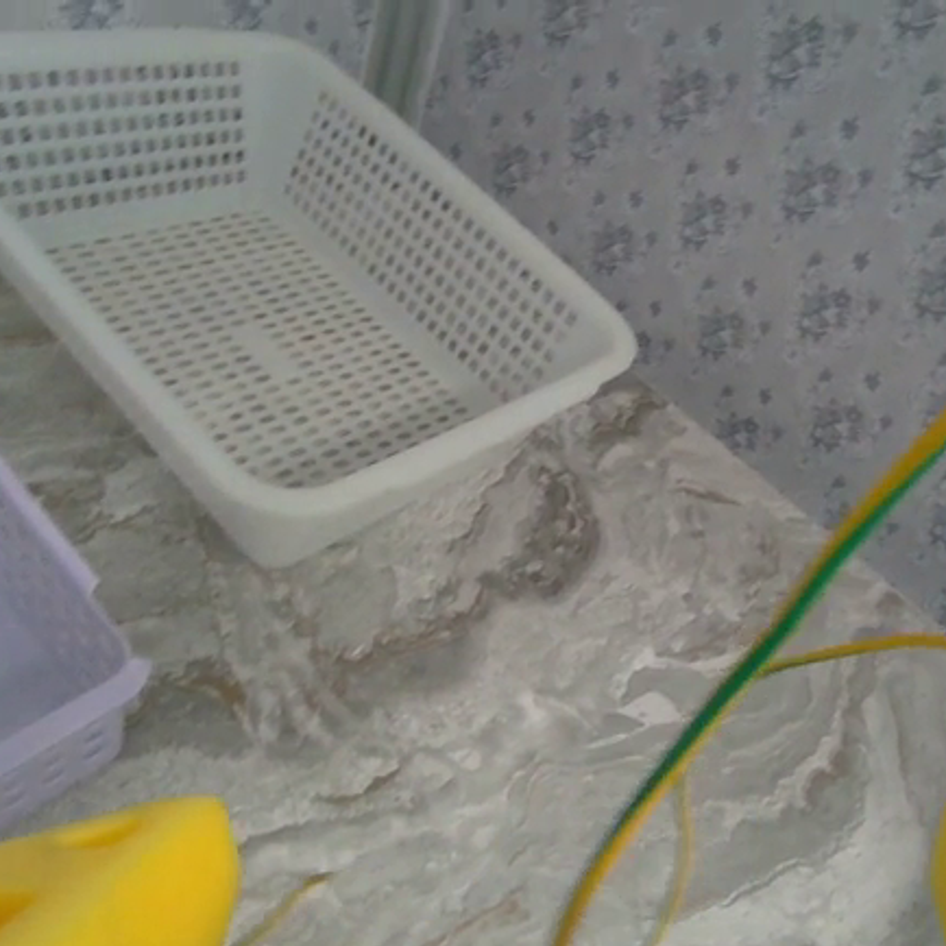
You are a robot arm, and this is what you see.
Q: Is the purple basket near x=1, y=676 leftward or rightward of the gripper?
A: Left for the purple basket.
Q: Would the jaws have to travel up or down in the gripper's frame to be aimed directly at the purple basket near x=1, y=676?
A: Shift down.
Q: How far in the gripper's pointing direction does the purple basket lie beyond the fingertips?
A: 219 mm along the approach axis.
